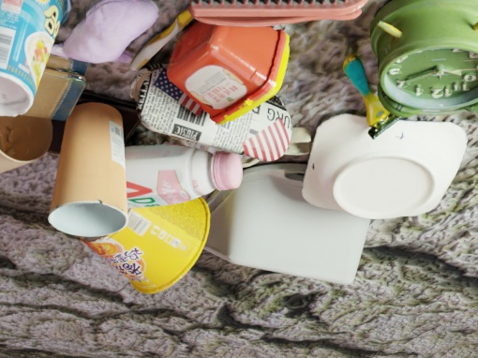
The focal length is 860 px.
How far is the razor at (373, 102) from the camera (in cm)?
82.5
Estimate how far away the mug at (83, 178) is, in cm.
87.6
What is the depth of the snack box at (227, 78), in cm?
76.5
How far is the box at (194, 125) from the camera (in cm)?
83.7
